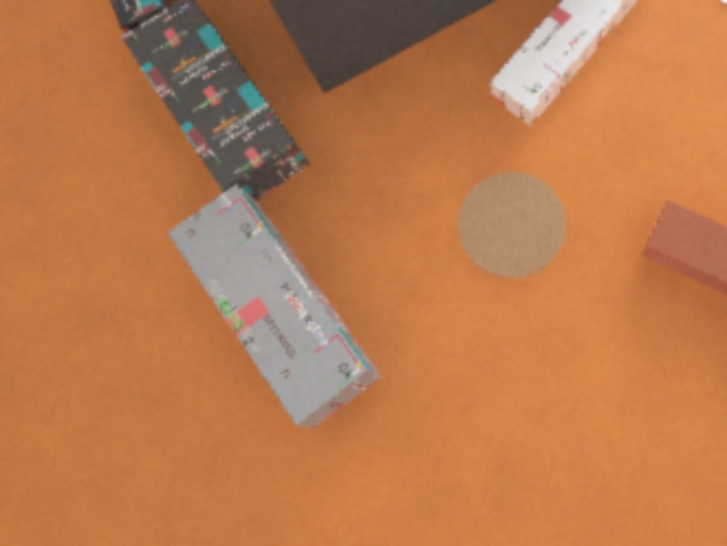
(1) How far is the coaster at pixel (512,225) from me, looking through this camera?
Solution: ~824 mm.
(2) Tell me the distance from the viewpoint to the point at (269,16).
Solution: ~915 mm.
(3) I need to know if the point at (322,309) is closer than 1000 mm to the camera. (Y/N)
Solution: Y.
